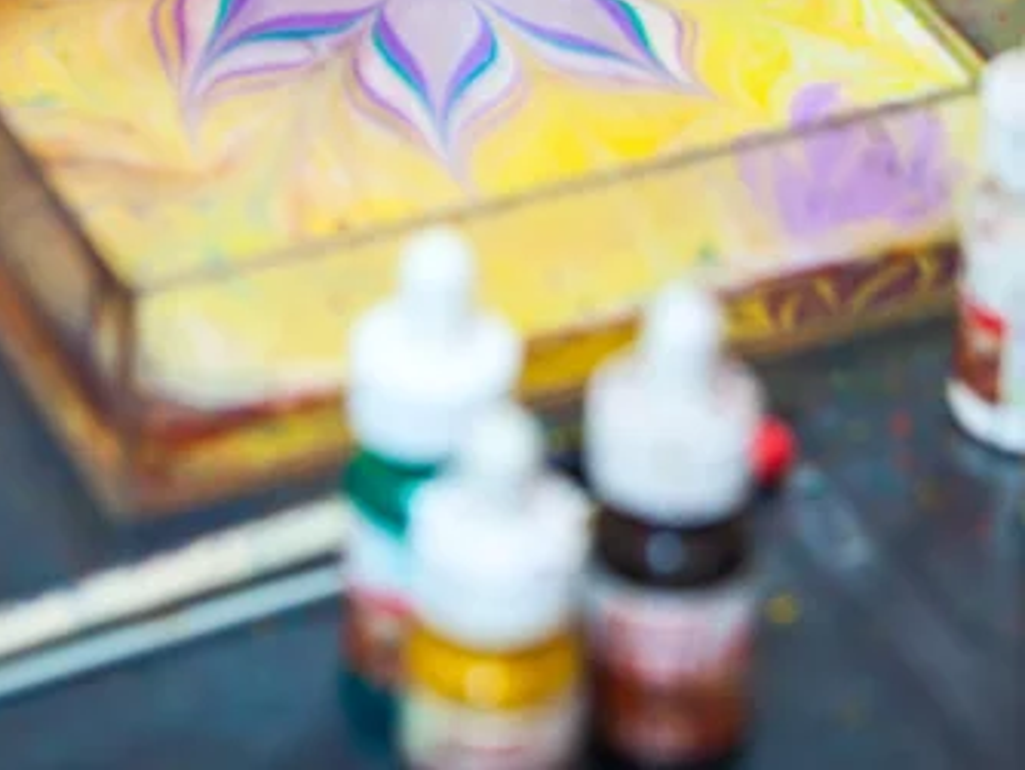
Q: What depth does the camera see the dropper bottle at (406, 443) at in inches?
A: 27.0
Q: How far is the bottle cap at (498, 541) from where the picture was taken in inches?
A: 26.0
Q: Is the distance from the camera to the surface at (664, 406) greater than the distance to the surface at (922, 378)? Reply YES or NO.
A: NO.
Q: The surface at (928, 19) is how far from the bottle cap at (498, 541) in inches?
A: 8.9
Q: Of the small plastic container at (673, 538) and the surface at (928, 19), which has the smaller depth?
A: small plastic container at (673, 538)
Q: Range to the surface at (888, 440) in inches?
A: 30.0
